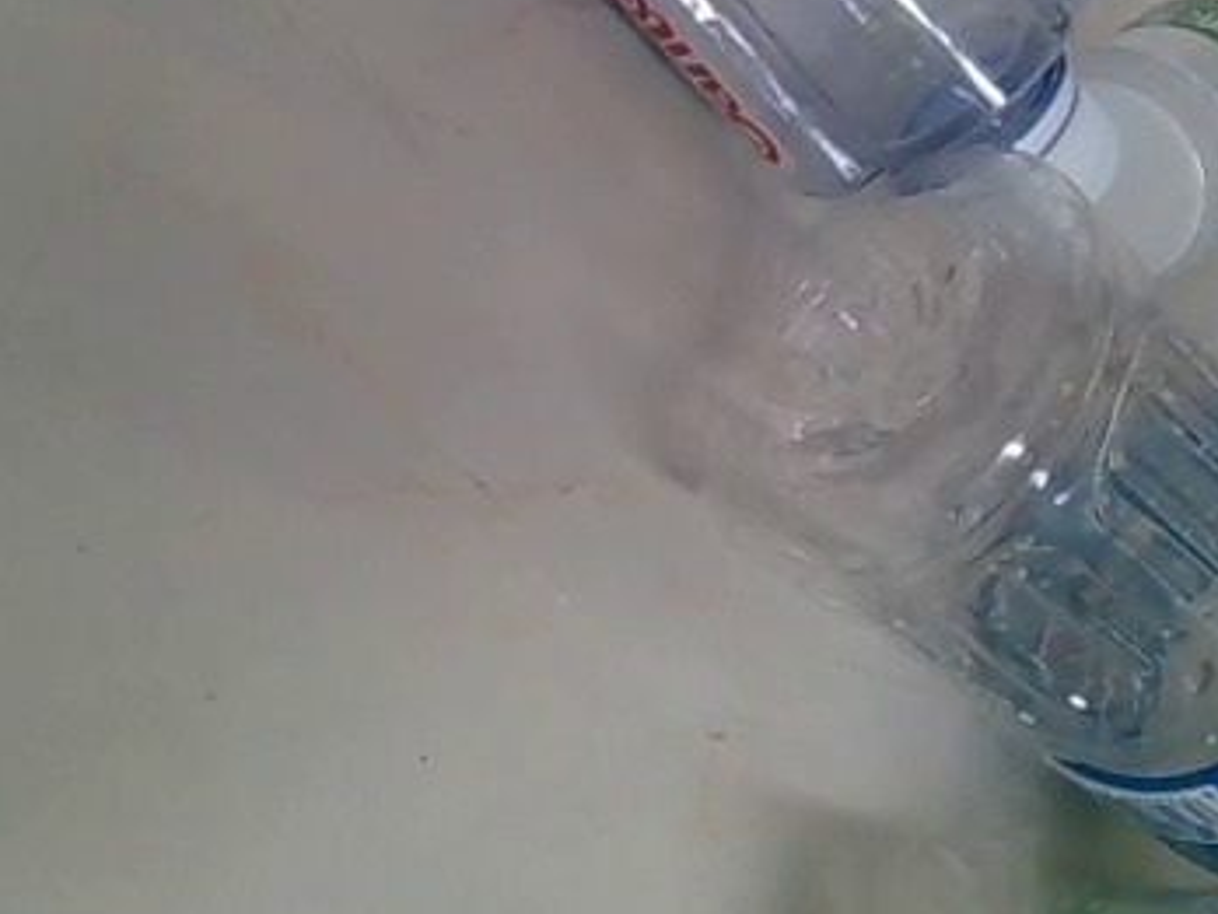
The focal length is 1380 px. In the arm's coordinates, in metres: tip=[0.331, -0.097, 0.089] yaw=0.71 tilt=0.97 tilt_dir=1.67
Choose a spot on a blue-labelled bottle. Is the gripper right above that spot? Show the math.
Blue-labelled bottle: at (946, 400)
Where the gripper would land: (199, 761)
Offset right in the picture ≈ 0.071 m
Offset up in the picture ≈ 0.040 m
Picture right, in the arm's axes = (cos(yaw), sin(yaw)) = (cos(0.71), sin(0.71)) = (0.758, 0.652)
Picture up, in the arm's axes = (-sin(yaw), cos(yaw)) = (-0.652, 0.758)
Move = offset right × picture right + offset up × picture up = 0.071 × (0.758, 0.652) + 0.040 × (-0.652, 0.758) = (0.028, 0.077) m
Goal = tip + move = (0.331, -0.097) + (0.028, 0.077) = (0.359, -0.020) m
Length of the move = √(0.028² + 0.077²) = 0.082 m
Lined up (within 0.02 m)? 0.082 ≥ 0.02, so no
